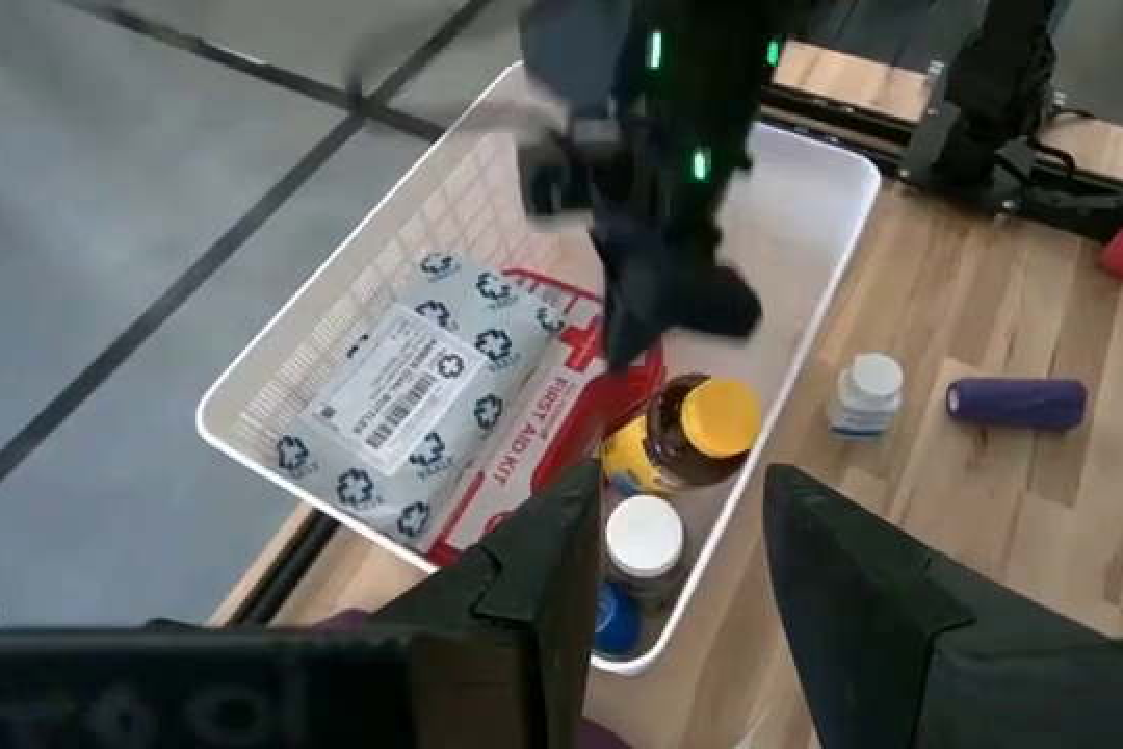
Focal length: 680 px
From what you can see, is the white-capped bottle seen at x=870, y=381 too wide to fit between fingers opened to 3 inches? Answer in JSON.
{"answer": false}
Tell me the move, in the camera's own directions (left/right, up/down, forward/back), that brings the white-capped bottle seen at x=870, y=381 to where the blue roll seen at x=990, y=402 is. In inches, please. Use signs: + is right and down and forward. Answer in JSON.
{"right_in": 4.6, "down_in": 0.7, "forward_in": 1.7}
